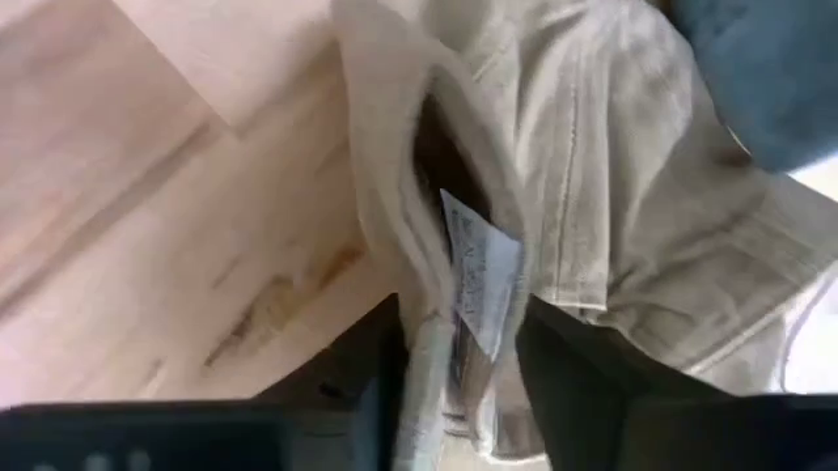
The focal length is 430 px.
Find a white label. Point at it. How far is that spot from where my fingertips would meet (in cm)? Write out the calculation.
Where the fingertips would meet: pixel (468, 311), depth: about 10.9 cm
White label: pixel (485, 249), depth: about 9.2 cm
Ahead = object depth - fingertip depth = 9.2 - 10.9 = -1.7 cm
Right of the fingertips: about 0.2 cm
Down from the fingertips: about -1.6 cm
Distance = sqrt(ahead^2 + right^2 + down^2) = sqrt((-1.7)^2 + 0.2^2 + (-1.6)^2) = 2.3 cm
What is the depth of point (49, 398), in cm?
9.6
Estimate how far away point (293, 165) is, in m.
0.11
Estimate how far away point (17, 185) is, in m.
0.09
